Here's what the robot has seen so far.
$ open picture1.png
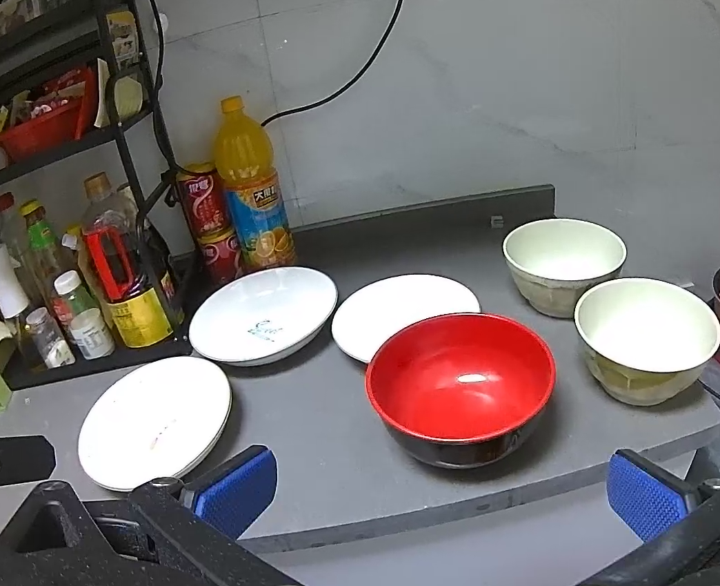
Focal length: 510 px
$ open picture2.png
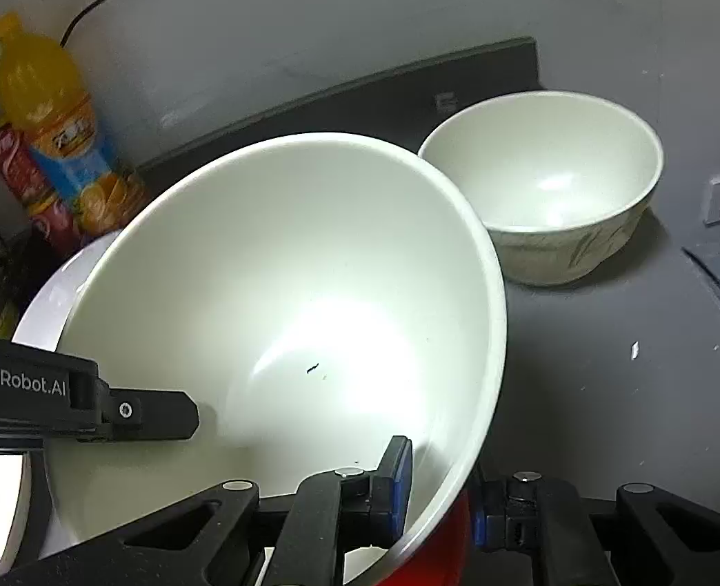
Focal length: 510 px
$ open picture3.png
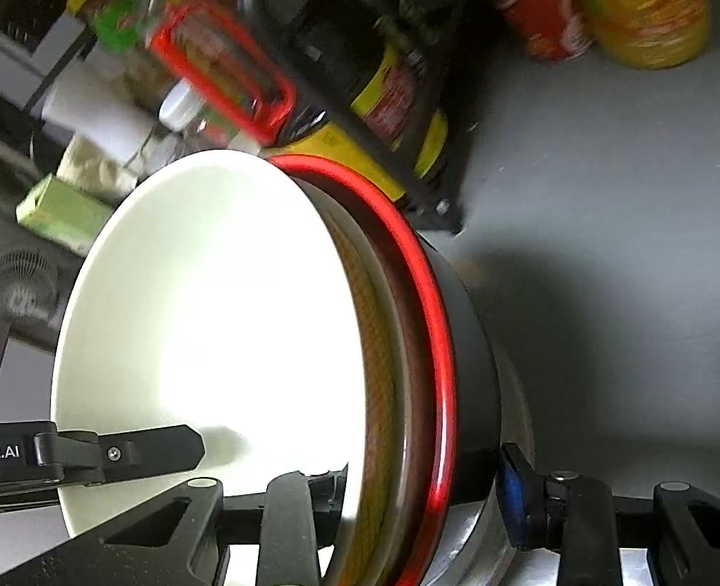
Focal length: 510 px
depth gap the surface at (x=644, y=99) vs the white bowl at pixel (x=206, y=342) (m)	0.074
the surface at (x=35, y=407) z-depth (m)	1.161
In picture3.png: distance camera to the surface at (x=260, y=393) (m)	0.191
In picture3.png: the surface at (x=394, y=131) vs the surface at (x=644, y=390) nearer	surface at (x=644, y=390)
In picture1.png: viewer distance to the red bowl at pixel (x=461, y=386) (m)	0.502
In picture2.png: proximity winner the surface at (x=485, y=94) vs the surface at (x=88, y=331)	surface at (x=88, y=331)
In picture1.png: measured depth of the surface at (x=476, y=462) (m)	0.398
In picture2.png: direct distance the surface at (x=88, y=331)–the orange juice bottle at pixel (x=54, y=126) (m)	0.356
